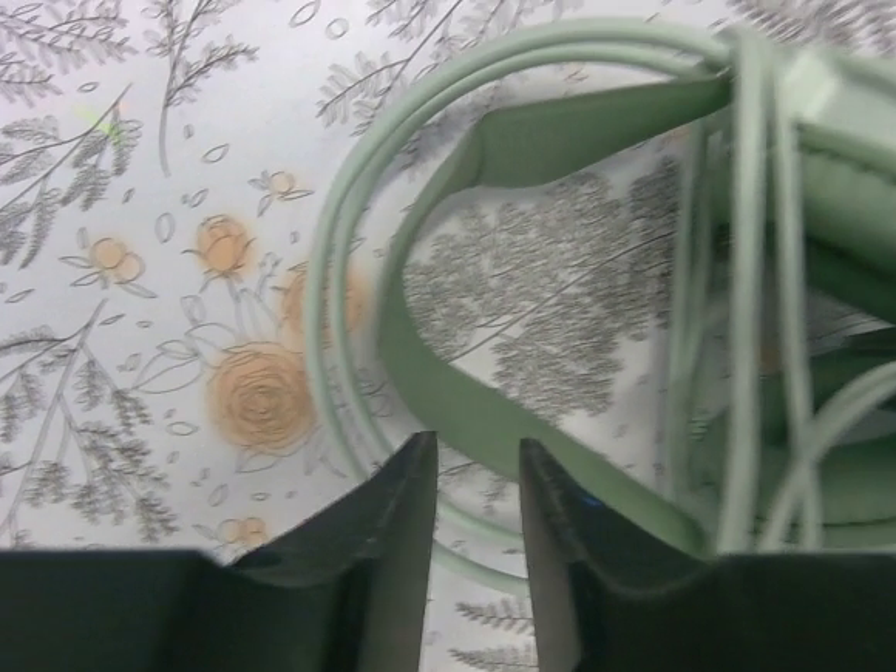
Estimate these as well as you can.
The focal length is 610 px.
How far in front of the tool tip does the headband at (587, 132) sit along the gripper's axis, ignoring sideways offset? Around 9.5 centimeters.
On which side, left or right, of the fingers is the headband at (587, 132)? Right.
